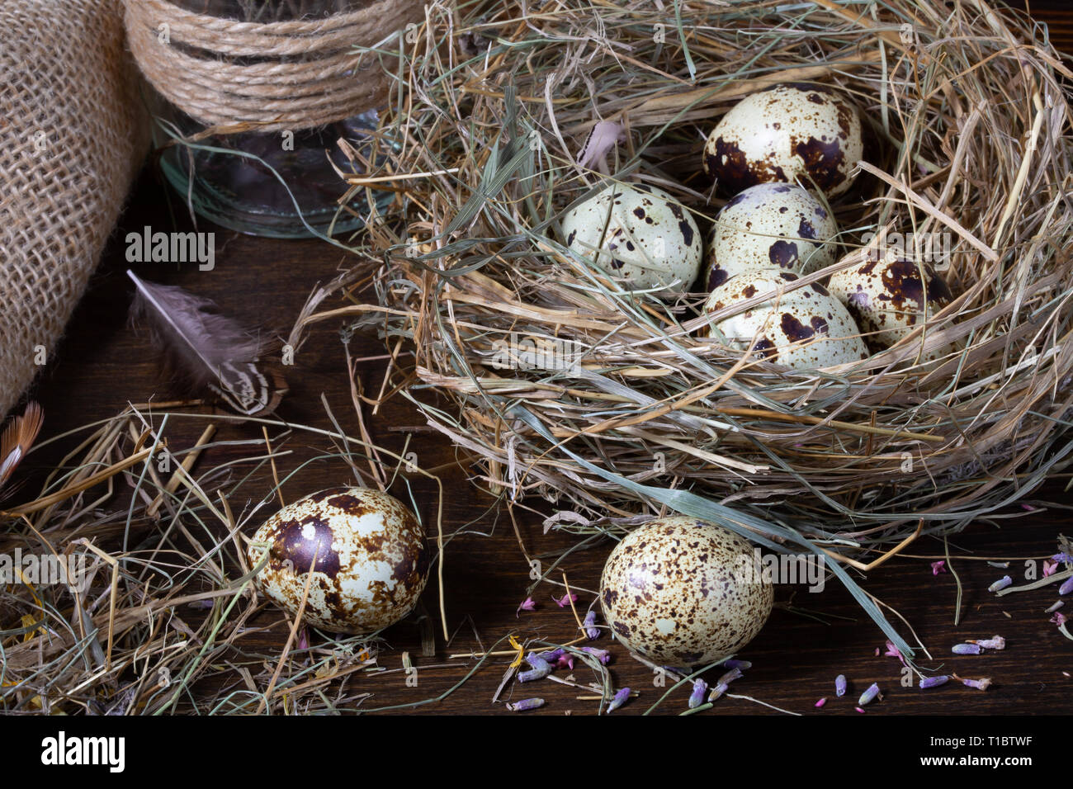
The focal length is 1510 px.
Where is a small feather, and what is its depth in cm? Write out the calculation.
Pixel: (206, 347)
Endpoints: (127, 274), (275, 406)
Apparent size = sqrt((275 - 127)^2 + (406 - 274)^2) = 198 px
Actual size: about 4.2 cm
Distance from the camera = focal length * actual size / apparent size = 1510 * 4.2 / 198 = 32.0 cm
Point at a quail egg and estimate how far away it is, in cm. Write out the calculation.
Pixel: (343, 559)
Endpoints: (247, 550), (427, 567)
Apparent size = sqrt((427 - 247)^2 + (567 - 550)^2) = 181 px
Actual size: about 3.1 cm
Distance from the camera = focal length * actual size / apparent size = 1510 * 3.1 / 181 = 25.9 cm
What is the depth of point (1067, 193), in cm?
29.1
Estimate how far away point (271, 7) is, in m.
0.345
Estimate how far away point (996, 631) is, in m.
0.270
